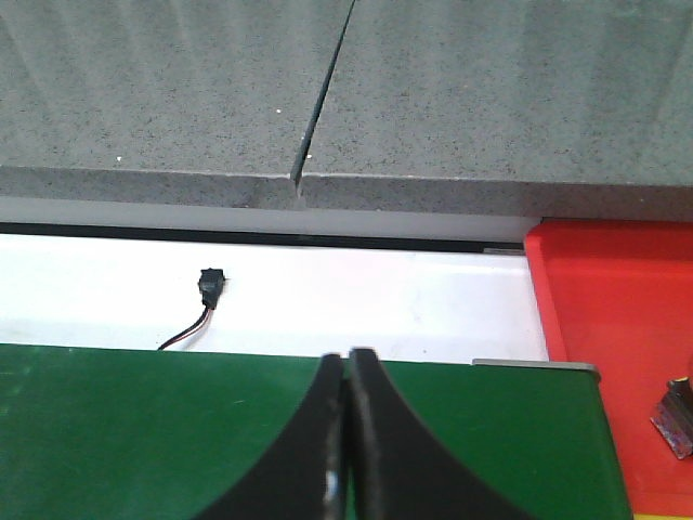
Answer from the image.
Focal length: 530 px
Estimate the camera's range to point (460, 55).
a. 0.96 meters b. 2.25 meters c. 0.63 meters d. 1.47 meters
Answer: c
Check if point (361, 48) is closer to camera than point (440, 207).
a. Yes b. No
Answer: b
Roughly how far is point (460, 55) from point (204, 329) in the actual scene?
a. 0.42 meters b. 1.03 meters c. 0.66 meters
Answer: a
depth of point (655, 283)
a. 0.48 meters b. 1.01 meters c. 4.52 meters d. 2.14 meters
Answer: a
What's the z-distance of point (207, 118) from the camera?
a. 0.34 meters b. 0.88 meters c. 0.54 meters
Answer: c
